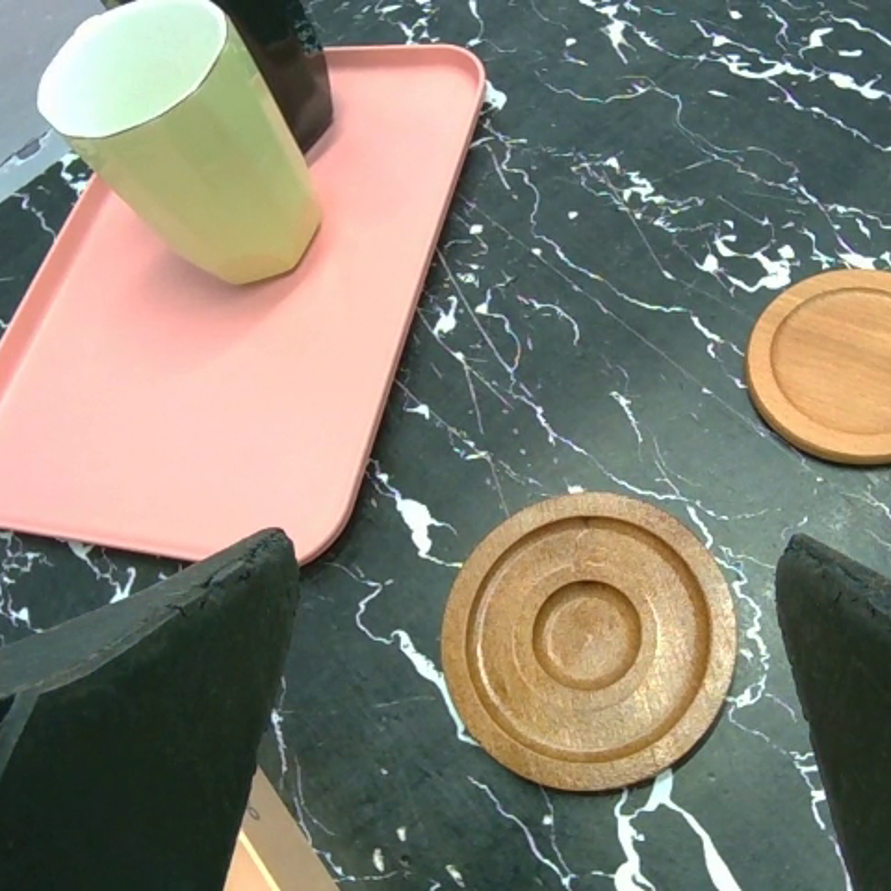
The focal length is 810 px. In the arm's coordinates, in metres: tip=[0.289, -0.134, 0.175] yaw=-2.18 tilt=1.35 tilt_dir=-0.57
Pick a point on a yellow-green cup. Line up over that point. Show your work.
Yellow-green cup: pixel (154, 101)
Spot straight below the gripper: (615, 695)
Offset right in the image ≈ -0.161 m
Offset up in the image ≈ 0.208 m
Image right, in the arm's axes = (cos(yaw), sin(yaw)) = (cos(-2.18), sin(-2.18)) = (-0.572, -0.820)
Image up, in the arm's axes = (-sin(yaw), cos(yaw)) = (0.820, -0.572)
Move = offset right × image right + offset up × image up = -0.161 × (-0.572, -0.820) + 0.208 × (0.820, -0.572) = (0.263, 0.013) m
Target = tip + move = (0.289, -0.134) + (0.263, 0.013) = (0.552, -0.121) m
Distance to move = √(0.263² + 0.013²) = 0.263 m
Lined up before moving (within 0.02 m)? 0.263 ≥ 0.02, so no
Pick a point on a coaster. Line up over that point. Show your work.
Coaster: pixel (587, 620)
Spot straight below the gripper: (615, 695)
Offset right in the image ≈ -0.009 m
Offset up in the image ≈ 0.028 m
Image right, in the arm's axes = (cos(yaw), sin(yaw)) = (cos(-2.18), sin(-2.18)) = (-0.572, -0.820)
Image up, in the arm's axes = (-sin(yaw), cos(yaw)) = (0.820, -0.572)
Move = offset right × image right + offset up × image up = -0.009 × (-0.572, -0.820) + 0.028 × (0.820, -0.572) = (0.028, -0.009) m
Target = tip + move = (0.289, -0.134) + (0.028, -0.009) = (0.317, -0.143) m
Distance to move = √(0.028² + (-0.009)²) = 0.029 m
Lined up before moving (within 0.02 m)? 0.029 ≥ 0.02, so no
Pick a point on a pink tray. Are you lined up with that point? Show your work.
Pink tray: pixel (166, 426)
Spot straight below the gripper: (615, 695)
Offset right in the image ≈ -0.210 m
Offset up in the image ≈ 0.130 m
Image right, in the arm's axes = (cos(yaw), sin(yaw)) = (cos(-2.18), sin(-2.18)) = (-0.572, -0.820)
Image up, in the arm's axes = (-sin(yaw), cos(yaw)) = (0.820, -0.572)
Move = offset right × image right + offset up × image up = -0.210 × (-0.572, -0.820) + 0.130 × (0.820, -0.572) = (0.227, 0.098) m
Target = tip + move = (0.289, -0.134) + (0.227, 0.098) = (0.516, -0.036) m
Distance to move = √(0.227² + 0.098²) = 0.247 m
Lined up (within 0.02 m)? 0.247 ≥ 0.02, so no
